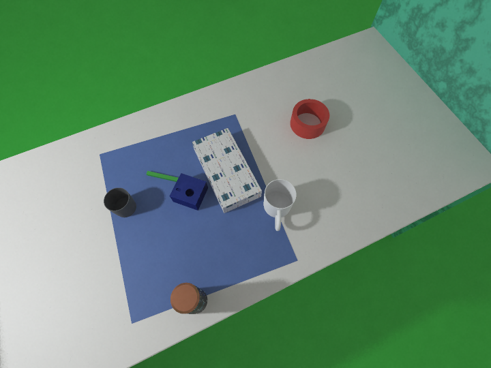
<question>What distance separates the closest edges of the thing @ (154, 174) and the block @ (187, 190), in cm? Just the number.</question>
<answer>1.0</answer>
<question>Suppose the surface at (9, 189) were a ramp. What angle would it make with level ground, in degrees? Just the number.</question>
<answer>0</answer>
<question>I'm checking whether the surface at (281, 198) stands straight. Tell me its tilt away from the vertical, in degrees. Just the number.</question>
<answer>90</answer>
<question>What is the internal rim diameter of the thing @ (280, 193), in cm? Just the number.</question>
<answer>7.0</answer>
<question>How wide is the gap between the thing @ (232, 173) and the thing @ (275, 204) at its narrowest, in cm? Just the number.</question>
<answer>1.0</answer>
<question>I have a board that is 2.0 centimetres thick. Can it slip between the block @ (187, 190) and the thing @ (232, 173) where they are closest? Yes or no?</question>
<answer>No.</answer>
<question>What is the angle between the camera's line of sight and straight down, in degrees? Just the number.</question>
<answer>24</answer>
